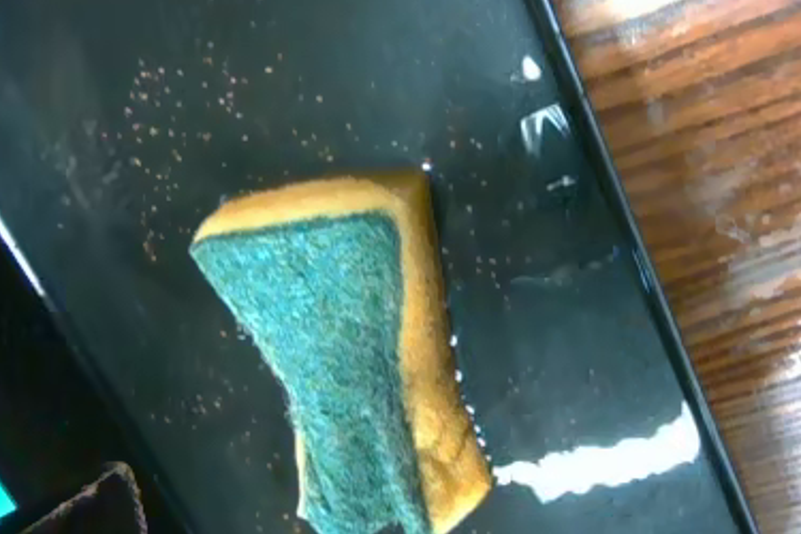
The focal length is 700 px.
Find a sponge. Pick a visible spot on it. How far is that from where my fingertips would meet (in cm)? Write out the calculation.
Where the fingertips would meet: at (468, 503), depth ≈ 9.5 cm
Sponge: at (312, 250), depth ≈ 15.3 cm
Ahead = object depth − fingertip depth = 15.3 − 9.5 = 5.8 cm
Right of the fingertips ≈ -3.4 cm
Down from the fingertips ≈ -3.4 cm
Total distance = √(ahead² + right² + down²) = √(5.8² + (-3.4)² + (-3.4)²) = 7.5 cm
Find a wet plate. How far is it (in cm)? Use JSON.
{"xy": [255, 30], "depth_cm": 16.9}
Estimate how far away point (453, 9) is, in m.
0.157
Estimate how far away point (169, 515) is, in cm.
22.8
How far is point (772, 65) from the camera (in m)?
0.149
